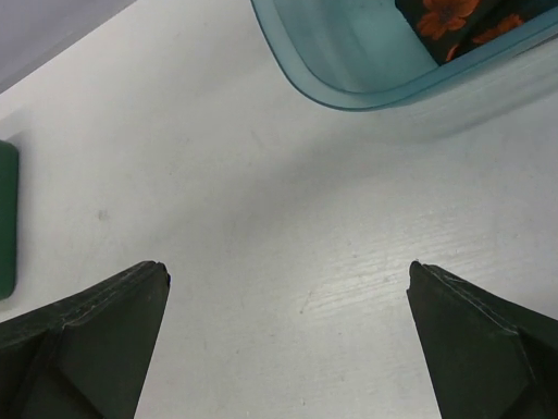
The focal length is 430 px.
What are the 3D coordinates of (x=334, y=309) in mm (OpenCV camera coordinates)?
(43, 78, 335)

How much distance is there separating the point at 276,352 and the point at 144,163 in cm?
25.1

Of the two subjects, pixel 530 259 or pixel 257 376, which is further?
pixel 257 376

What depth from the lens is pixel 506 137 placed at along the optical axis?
292 millimetres

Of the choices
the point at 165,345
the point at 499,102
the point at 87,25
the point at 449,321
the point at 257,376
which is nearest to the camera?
the point at 449,321

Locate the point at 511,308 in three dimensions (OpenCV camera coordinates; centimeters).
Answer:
(5.2, 2.2, 9.4)

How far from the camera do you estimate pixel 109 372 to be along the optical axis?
0.102 meters

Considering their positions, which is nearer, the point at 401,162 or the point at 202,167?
the point at 401,162

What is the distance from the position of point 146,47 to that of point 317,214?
311 millimetres

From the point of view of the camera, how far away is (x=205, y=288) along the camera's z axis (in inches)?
15.79

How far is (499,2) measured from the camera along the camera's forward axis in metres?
0.282

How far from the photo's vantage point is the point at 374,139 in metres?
0.341

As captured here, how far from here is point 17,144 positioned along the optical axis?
1.997 ft

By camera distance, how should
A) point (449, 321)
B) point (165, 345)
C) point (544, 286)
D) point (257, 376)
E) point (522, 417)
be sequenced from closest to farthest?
point (522, 417) → point (449, 321) → point (544, 286) → point (257, 376) → point (165, 345)

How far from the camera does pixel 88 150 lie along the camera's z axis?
0.525m

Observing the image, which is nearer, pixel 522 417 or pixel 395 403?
pixel 522 417

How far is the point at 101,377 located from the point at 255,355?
27.9 cm

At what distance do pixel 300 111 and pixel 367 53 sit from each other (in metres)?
0.075

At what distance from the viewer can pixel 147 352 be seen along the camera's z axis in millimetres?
129

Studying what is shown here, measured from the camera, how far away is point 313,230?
1.164 ft

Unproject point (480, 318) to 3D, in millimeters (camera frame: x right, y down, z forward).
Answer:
(43, 23, 91)

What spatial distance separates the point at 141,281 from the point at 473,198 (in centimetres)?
24.8

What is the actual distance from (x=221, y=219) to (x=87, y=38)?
0.356 m
